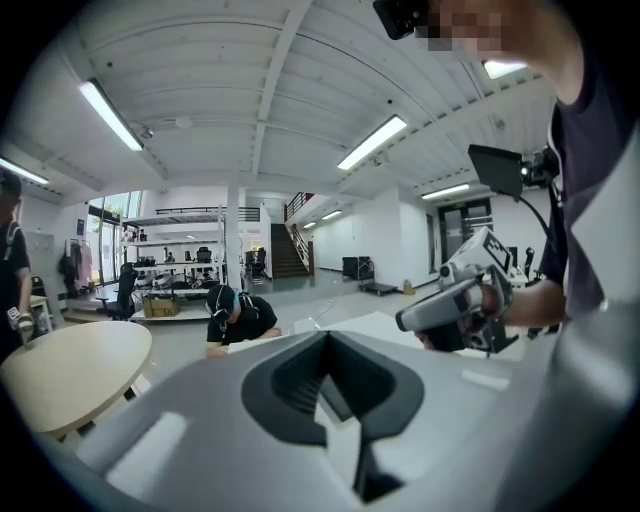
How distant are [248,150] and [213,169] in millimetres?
962

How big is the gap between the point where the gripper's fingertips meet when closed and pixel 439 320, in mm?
119

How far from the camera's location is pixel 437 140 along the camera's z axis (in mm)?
1712

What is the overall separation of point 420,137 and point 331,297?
3665mm

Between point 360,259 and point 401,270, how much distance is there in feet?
3.963

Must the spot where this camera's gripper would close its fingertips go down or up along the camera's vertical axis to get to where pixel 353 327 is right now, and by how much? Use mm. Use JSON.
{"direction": "down", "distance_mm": 300}

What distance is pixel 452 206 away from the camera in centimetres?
410.3

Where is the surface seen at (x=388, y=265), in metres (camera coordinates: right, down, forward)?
(1.760, 0.265, 3.896)

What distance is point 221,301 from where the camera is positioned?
79.8 cm

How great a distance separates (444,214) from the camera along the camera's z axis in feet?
14.394

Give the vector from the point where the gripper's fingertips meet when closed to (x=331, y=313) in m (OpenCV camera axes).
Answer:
(0.143, 1.046, 2.643)

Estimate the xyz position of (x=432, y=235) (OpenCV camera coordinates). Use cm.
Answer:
(369.3, -68.9, 445.0)

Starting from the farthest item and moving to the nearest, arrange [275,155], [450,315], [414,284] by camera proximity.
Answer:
[414,284], [275,155], [450,315]

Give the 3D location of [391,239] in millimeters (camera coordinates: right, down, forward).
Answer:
(1789, -429, 3762)

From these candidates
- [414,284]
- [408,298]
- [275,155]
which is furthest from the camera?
[414,284]

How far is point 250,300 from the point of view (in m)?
1.074

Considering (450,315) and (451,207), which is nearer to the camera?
(450,315)

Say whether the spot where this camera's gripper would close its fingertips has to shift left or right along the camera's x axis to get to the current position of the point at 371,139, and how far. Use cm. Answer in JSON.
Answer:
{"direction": "right", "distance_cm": 55.9}

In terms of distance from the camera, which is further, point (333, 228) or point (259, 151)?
point (333, 228)

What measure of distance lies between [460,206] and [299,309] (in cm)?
580.5

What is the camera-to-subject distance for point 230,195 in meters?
2.601

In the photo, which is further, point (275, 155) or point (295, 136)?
point (275, 155)

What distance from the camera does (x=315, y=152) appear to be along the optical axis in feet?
7.602

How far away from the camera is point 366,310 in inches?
108.72

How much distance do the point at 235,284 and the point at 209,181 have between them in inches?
83.14

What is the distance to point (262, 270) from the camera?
5047 millimetres

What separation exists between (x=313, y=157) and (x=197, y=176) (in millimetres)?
2318
